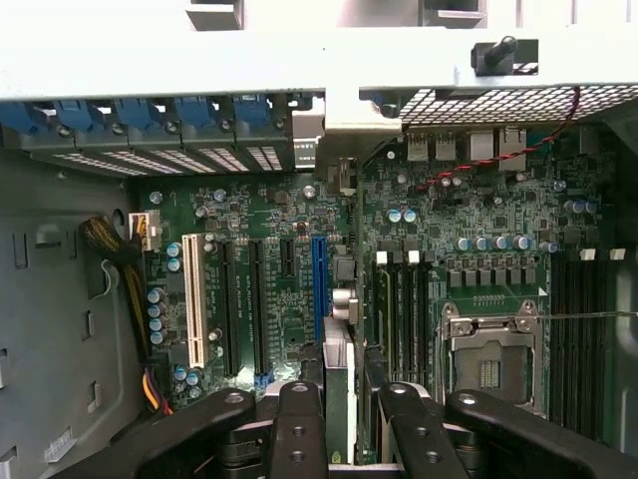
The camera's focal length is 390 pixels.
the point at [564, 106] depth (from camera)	19 centimetres
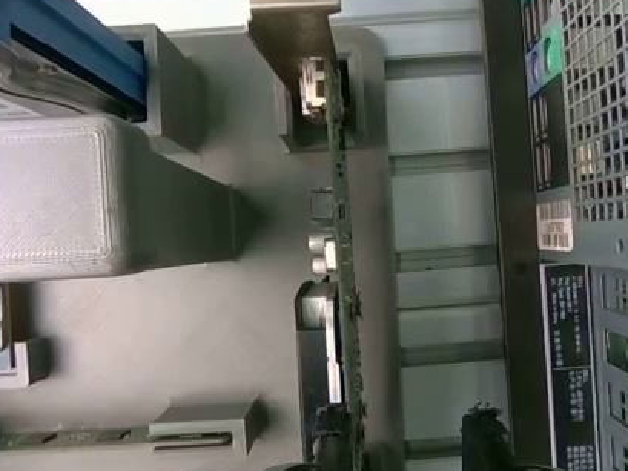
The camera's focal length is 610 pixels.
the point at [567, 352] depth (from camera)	22 centimetres
